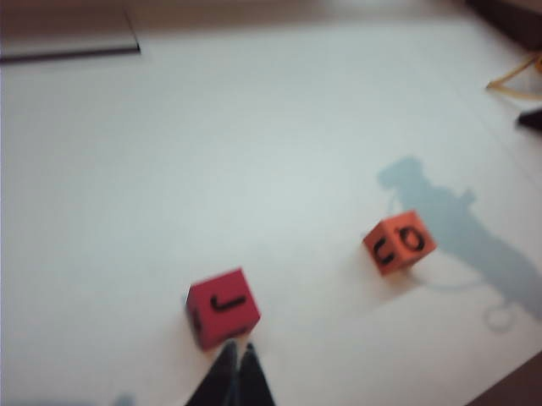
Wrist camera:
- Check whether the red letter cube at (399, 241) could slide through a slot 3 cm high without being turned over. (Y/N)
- N.
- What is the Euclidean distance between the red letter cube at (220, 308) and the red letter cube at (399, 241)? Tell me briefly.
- Around 21.9 cm, point to point.
